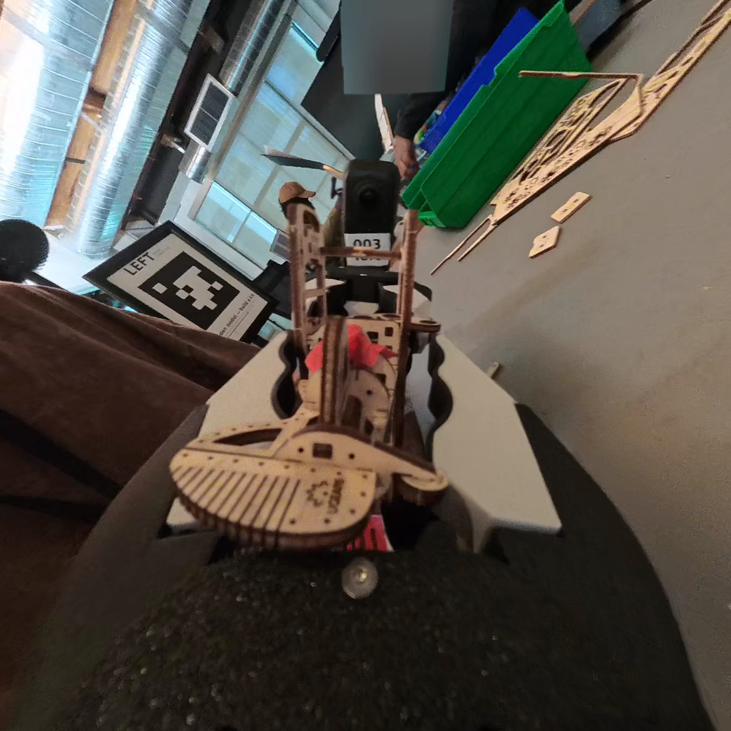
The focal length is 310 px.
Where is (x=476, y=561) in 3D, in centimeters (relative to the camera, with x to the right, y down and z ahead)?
(1.9, 3.3, 5.1)

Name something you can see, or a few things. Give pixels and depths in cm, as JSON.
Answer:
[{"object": "desk", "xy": [613, 356], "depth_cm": 18.0}]

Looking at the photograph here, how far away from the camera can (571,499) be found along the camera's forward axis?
65mm

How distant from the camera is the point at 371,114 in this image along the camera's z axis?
3202 millimetres

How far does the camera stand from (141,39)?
2.430m

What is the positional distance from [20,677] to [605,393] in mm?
330

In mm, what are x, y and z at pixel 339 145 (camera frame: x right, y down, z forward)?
(-399, -3321, 4624)

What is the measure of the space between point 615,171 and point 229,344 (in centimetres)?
44.6

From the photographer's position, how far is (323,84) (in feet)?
10.212

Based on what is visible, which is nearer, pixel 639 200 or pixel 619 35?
pixel 639 200

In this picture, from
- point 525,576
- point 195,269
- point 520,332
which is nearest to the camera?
point 525,576

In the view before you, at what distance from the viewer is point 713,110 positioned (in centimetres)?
22.4

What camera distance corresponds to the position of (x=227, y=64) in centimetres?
359.6

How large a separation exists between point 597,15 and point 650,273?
2.111 feet

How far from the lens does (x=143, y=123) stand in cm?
279.4

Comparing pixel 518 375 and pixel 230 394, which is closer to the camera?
pixel 230 394

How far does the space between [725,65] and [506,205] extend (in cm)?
19.8

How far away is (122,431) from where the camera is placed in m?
0.240
